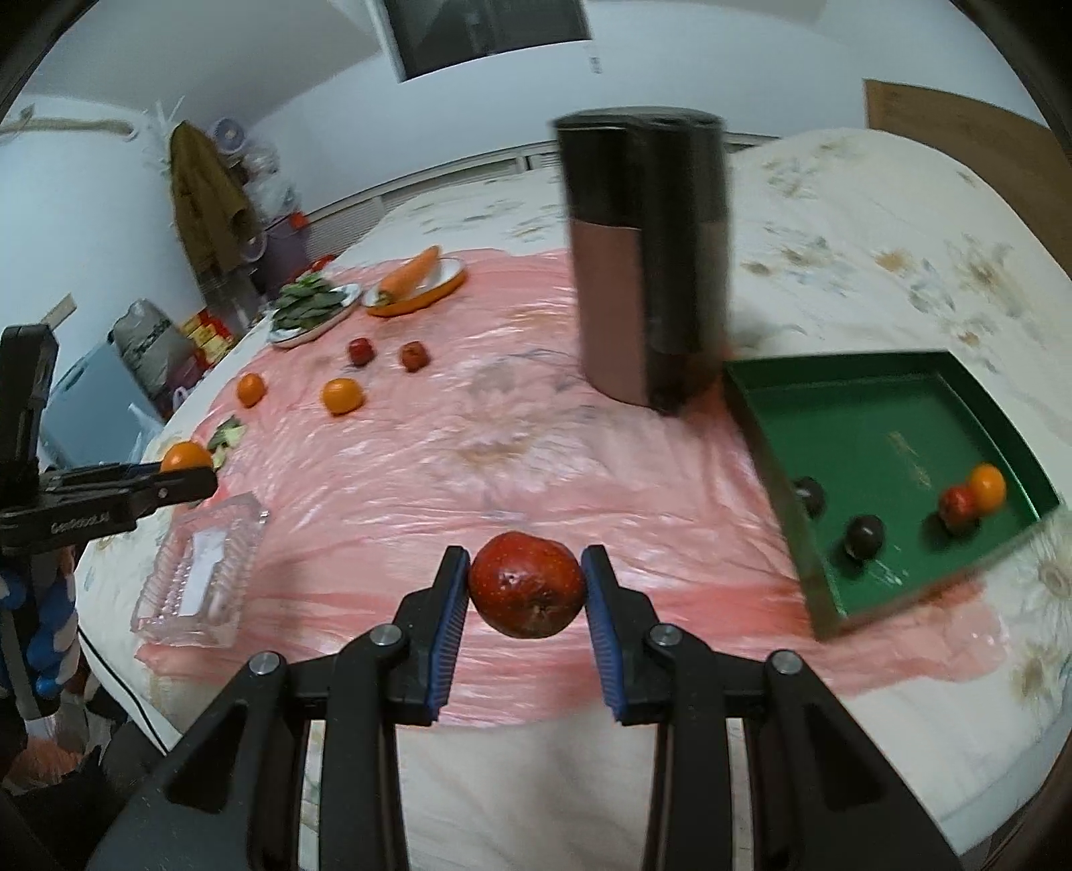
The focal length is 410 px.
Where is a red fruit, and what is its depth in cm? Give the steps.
Location: (523, 583)
Opposite edges: (468, 572), (584, 602)
Size in pixels = sqrt((584 - 468)**2 + (602 - 572)**2) = 120 px
True size ~ 3.2 cm
Distance from the camera = focal length * true size / size in pixels = 410 * 3.2 / 120 = 10.9 cm
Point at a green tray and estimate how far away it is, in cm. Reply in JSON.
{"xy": [878, 429], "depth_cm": 24.8}
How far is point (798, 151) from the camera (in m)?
0.682
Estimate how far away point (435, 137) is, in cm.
157.6
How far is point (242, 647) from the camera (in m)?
0.219
